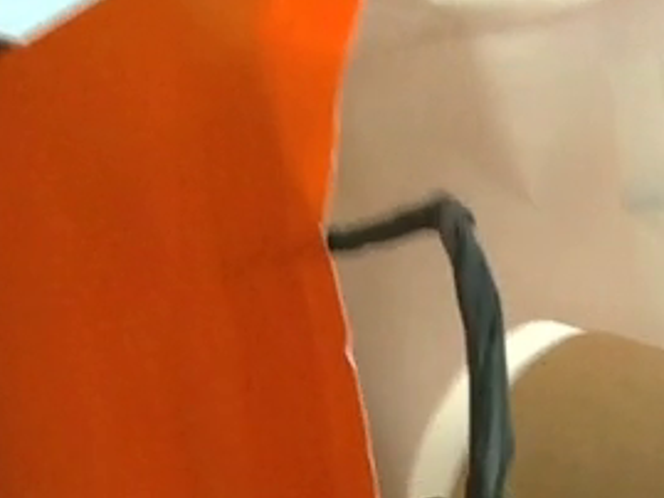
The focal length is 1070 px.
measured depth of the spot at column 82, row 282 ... 28.8 centimetres
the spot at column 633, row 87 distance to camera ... 26.8 centimetres
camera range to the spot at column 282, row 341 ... 22.0 centimetres
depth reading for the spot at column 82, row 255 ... 28.6 centimetres
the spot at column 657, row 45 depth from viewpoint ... 26.7 centimetres
